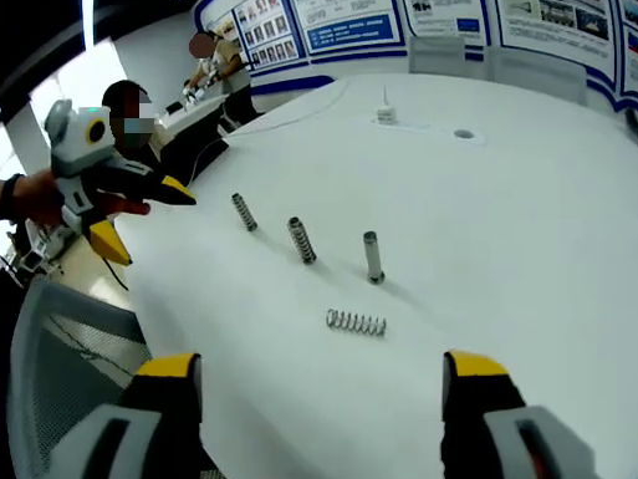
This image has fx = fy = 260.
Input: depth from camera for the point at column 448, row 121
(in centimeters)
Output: 47.8 cm.
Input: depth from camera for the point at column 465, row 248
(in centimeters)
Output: 24.6 cm.
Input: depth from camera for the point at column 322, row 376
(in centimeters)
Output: 19.5 cm.
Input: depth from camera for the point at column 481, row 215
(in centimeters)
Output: 27.0 cm.
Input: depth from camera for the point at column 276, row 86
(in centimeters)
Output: 311.0 cm.
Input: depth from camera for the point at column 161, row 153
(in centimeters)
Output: 46.4 cm.
